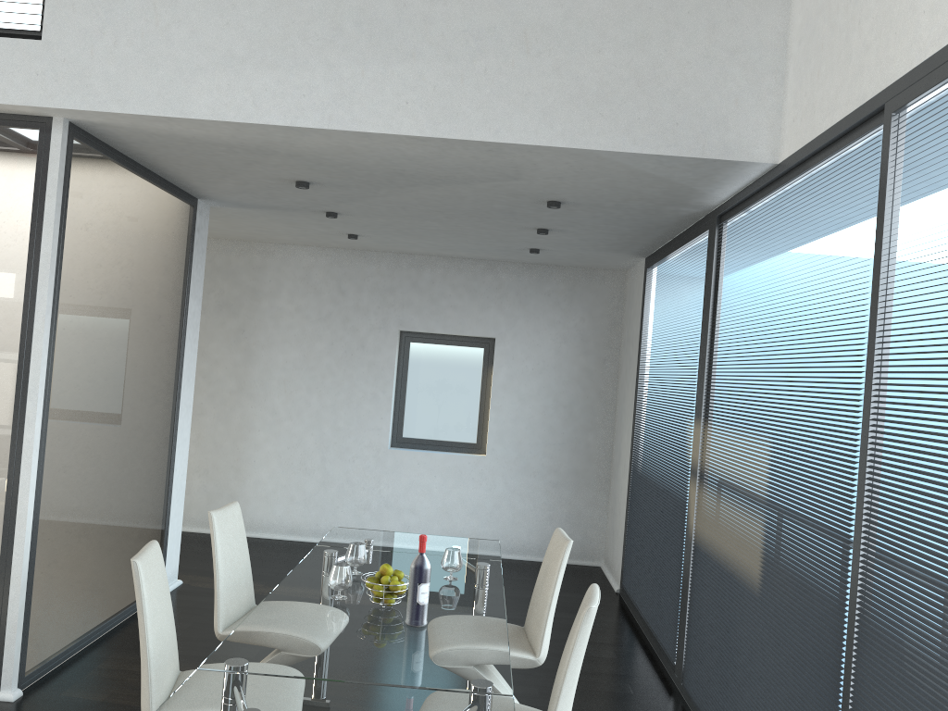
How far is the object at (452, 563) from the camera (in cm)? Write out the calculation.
Edges: (451, 546), (451, 581)
True size ~ 15.5 cm
Apparent size = 581 - 546 = 35 px
Focal length ~ 820 px
Distance from the camera = focal length * true size / apparent size = 820 * 15.5 / 35 = 363.1 cm
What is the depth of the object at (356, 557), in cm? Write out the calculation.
Edges: (353, 541), (353, 574)
True size ~ 14.5 cm
Apparent size = 574 - 541 = 33 px
Distance from the camera = focal length * true size / apparent size = 820 * 14.5 / 33 = 360.3 cm
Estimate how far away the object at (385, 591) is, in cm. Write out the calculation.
Edges: (364, 587), (408, 587)
True size ~ 17.2 cm
Apparent size = 408 - 364 = 44 px
Distance from the camera = focal length * true size / apparent size = 820 * 17.2 / 44 = 320.5 cm
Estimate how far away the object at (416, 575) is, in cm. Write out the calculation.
Edges: (422, 534), (416, 627)
True size ~ 34.1 cm
Apparent size = sqrt((422 - 416)**2 + (627 - 534)**2) = 93 px
Distance from the camera = focal length * true size / apparent size = 820 * 34.1 / 93 = 300.7 cm
